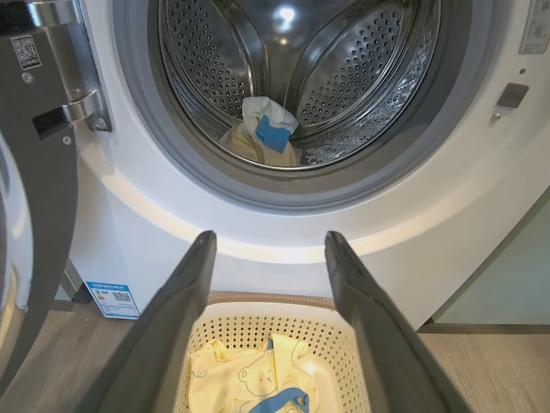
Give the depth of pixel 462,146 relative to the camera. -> 0.297 m
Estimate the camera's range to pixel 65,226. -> 0.260 m
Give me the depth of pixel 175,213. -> 0.356 m
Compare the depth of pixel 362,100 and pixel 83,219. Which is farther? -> Pixel 362,100
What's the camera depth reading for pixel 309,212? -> 0.361 m
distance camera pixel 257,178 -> 0.370 m
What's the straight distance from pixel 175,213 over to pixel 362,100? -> 0.499 m
